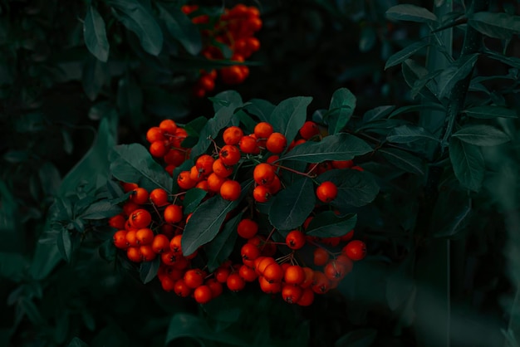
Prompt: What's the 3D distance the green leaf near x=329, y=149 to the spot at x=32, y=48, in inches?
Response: Approximately 7.9 in

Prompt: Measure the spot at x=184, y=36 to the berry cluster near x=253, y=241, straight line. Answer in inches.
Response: Approximately 5.5 in

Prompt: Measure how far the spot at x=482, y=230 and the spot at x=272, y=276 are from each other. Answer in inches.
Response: Approximately 4.4 in

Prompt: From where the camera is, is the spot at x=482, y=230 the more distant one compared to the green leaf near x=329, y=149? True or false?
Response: True

